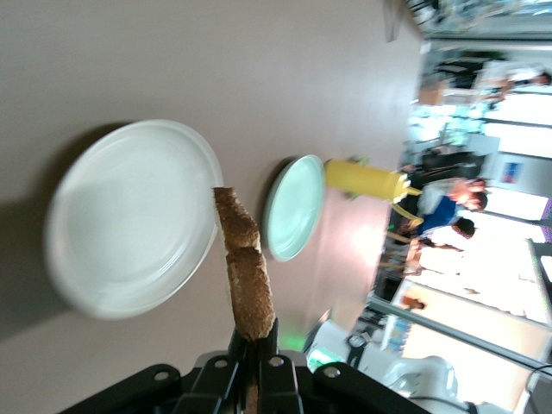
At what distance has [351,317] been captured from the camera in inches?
56.18

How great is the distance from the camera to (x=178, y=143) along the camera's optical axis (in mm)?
356

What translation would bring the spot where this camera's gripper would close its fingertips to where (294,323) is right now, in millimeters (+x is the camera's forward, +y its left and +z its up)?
(676, -50, -223)

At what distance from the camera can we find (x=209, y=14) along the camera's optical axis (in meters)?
0.368

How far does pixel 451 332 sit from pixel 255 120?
141.2 centimetres

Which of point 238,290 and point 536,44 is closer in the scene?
point 238,290

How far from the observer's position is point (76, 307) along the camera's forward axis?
1.043 ft

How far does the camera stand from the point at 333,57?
658 mm

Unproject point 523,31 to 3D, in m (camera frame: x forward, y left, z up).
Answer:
(1.141, -0.843, 0.616)

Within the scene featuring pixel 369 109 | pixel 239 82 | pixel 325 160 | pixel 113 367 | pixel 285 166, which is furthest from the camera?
pixel 369 109

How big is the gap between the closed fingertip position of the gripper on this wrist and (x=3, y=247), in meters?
0.222

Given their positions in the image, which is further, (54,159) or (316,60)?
(316,60)

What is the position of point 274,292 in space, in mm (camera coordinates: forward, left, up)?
(692, 8, -170)

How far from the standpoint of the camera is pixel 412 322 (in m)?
1.574

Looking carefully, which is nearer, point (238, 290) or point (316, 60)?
point (238, 290)

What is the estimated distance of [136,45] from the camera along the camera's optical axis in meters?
0.306

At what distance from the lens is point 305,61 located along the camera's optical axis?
57.3cm

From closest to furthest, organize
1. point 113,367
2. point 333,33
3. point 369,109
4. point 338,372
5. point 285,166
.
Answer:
point 338,372 → point 113,367 → point 285,166 → point 333,33 → point 369,109

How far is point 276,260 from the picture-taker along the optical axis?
2.179 feet

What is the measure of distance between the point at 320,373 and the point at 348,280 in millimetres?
1147

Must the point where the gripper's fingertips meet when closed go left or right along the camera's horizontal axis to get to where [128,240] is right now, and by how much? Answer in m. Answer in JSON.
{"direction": "left", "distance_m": 0.139}

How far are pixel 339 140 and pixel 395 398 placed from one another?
2.431ft

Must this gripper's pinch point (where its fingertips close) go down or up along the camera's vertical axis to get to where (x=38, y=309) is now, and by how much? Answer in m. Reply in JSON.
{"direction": "down", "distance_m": 0.023}

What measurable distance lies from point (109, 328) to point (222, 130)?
26.8 centimetres

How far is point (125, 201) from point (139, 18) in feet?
0.550

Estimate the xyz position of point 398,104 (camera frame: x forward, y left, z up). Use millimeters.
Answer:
(1209, -433, 385)

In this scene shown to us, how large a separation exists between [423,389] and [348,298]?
0.468 metres
